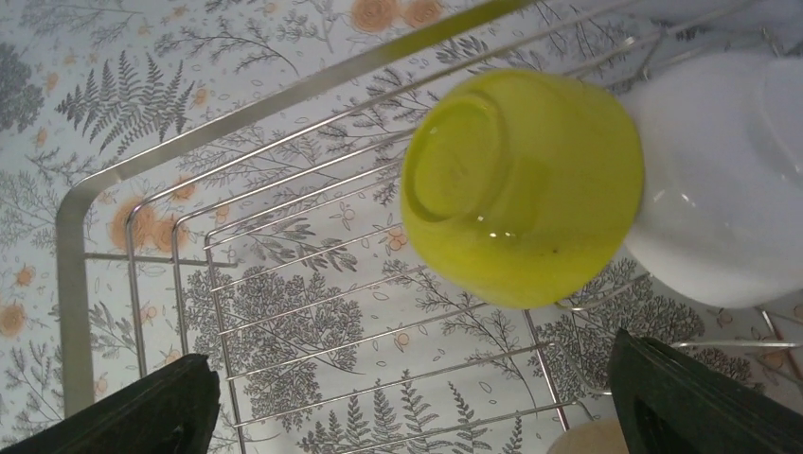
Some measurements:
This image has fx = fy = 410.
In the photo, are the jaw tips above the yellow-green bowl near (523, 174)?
No.
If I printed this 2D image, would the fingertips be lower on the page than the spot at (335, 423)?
No.
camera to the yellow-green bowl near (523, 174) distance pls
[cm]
Its depth is about 14.7 centimetres.
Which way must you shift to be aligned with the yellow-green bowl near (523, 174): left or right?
Right, that's it.
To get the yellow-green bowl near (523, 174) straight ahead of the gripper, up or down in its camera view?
That's a move up.
